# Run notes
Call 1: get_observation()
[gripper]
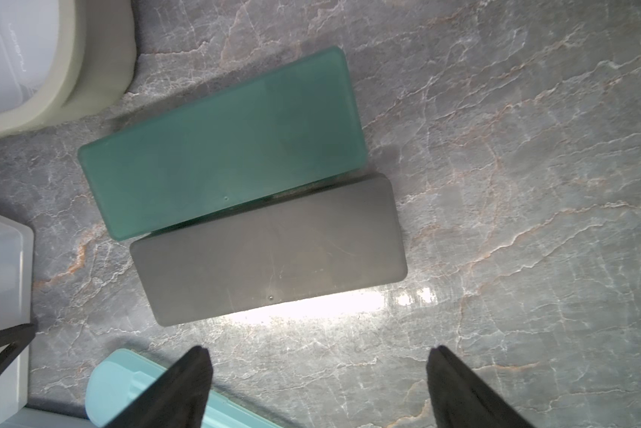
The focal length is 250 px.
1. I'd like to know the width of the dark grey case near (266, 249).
0.07 m
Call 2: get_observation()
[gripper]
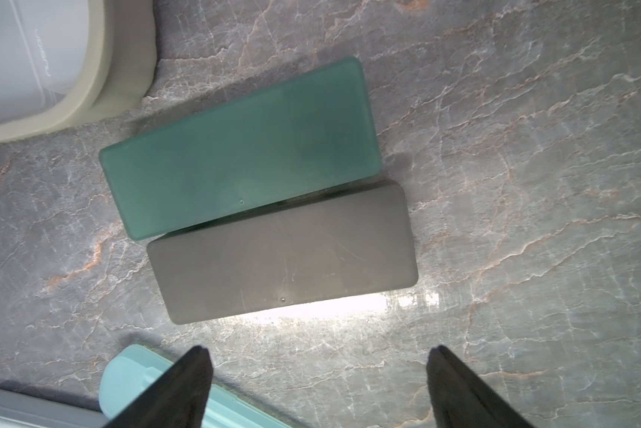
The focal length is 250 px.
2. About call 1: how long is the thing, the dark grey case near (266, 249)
0.19 m
